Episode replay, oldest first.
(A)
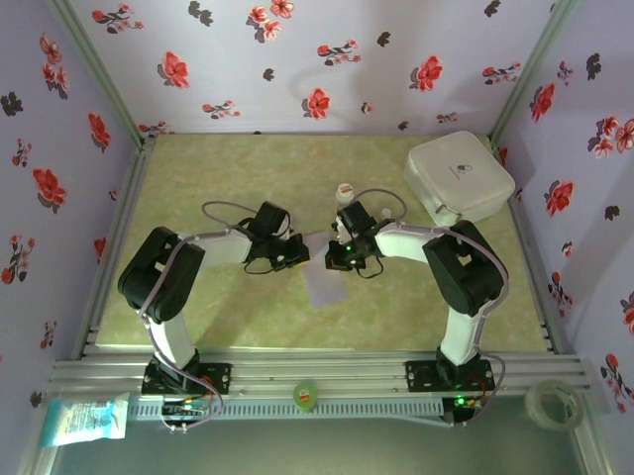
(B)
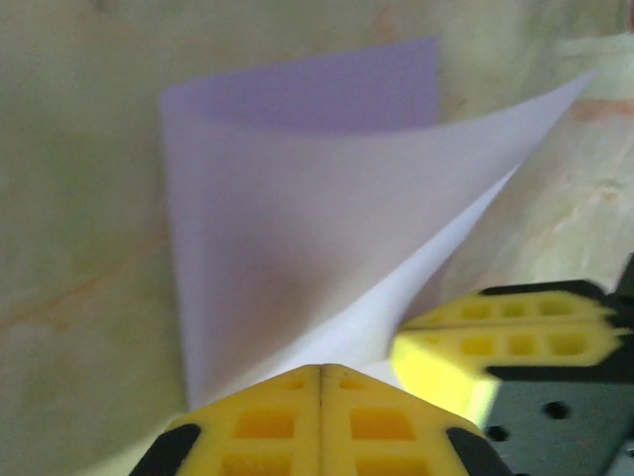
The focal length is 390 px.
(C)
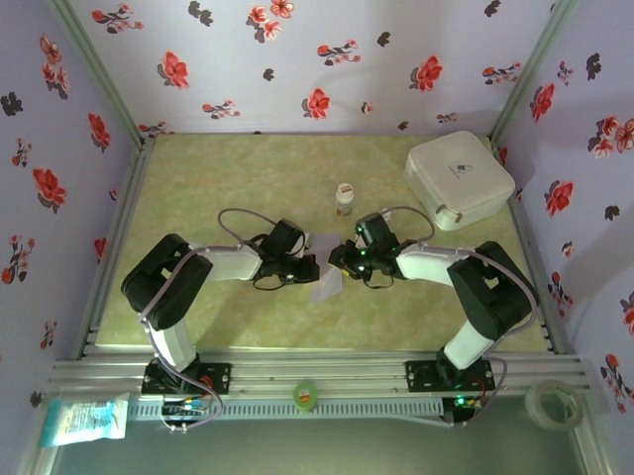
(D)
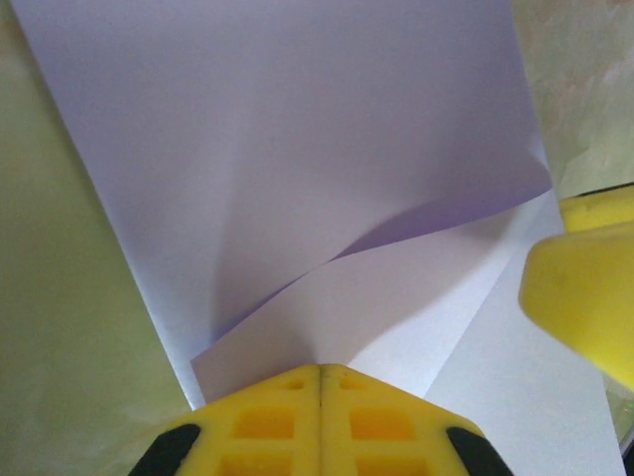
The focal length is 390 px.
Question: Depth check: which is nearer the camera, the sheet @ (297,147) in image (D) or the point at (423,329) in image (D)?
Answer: sheet @ (297,147) in image (D)

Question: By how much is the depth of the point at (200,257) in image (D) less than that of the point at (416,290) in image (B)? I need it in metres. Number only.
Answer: 0.070

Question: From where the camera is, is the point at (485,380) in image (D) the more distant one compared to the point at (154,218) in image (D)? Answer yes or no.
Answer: yes

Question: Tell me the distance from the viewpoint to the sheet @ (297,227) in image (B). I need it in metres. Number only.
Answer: 0.099

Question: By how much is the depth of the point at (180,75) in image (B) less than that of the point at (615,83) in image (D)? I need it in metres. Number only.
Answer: 0.097

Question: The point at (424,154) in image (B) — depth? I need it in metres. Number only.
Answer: 0.124

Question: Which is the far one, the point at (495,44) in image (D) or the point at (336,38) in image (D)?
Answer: point at (495,44) in image (D)

